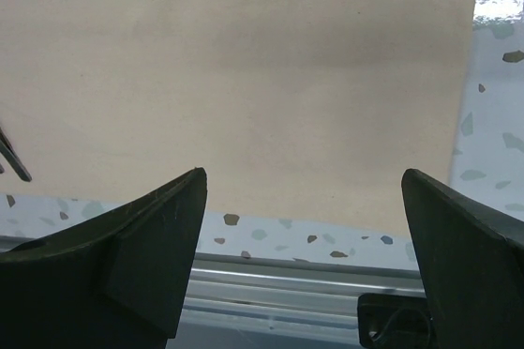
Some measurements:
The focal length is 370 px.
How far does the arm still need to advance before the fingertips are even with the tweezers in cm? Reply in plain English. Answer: The tweezers: 8.9 centimetres.
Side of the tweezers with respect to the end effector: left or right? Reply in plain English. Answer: Easy: left.
